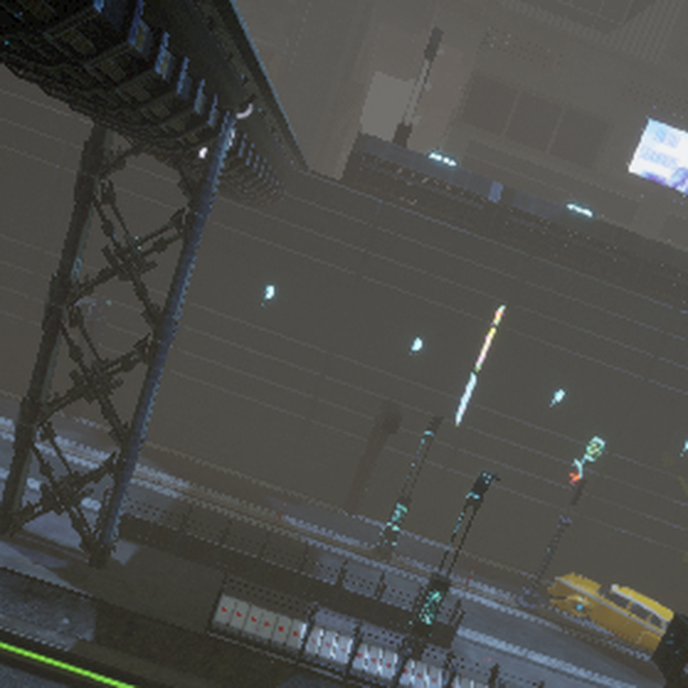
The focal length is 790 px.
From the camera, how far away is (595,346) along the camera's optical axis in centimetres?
3165

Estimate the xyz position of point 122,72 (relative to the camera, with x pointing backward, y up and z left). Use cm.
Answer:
(-1194, 365, 314)

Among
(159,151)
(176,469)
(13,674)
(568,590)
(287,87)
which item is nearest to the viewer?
(13,674)

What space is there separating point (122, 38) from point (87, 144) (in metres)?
8.12

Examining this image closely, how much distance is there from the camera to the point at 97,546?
19119mm

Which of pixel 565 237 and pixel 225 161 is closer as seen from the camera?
pixel 225 161

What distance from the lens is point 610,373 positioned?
3170 centimetres

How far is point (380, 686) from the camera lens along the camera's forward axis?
58.7 ft

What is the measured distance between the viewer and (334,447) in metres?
32.1

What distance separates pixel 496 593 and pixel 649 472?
855 cm

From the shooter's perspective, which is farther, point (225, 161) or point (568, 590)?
point (568, 590)

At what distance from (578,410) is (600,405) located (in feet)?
2.90

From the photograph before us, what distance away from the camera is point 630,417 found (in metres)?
32.0

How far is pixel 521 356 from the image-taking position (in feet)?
104

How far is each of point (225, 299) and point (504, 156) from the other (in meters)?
21.2

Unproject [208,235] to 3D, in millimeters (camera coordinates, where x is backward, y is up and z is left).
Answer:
(-32077, 3925, 5345)

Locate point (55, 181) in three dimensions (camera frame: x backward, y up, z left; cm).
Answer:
(-3167, 590, 1110)

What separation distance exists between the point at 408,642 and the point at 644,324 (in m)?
17.5

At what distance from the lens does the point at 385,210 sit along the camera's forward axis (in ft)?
103

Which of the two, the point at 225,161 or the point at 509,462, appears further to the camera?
the point at 509,462

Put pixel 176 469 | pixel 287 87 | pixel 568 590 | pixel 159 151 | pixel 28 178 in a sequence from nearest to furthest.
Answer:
pixel 159 151, pixel 568 590, pixel 176 469, pixel 28 178, pixel 287 87

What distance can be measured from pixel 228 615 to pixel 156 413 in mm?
15652

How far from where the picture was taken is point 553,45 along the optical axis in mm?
47308
